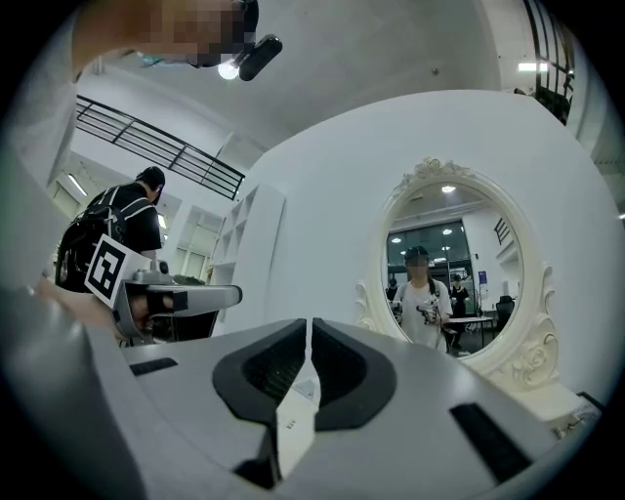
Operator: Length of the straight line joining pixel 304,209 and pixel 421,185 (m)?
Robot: 0.691 m.
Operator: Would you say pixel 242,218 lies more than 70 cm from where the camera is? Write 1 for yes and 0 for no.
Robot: 1
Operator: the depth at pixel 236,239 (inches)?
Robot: 41.8 in.
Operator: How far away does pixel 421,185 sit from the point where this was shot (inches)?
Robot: 17.7 in.
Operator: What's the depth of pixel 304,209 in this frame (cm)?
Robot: 96.5 cm.
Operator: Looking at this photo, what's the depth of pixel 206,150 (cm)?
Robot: 286.7 cm.
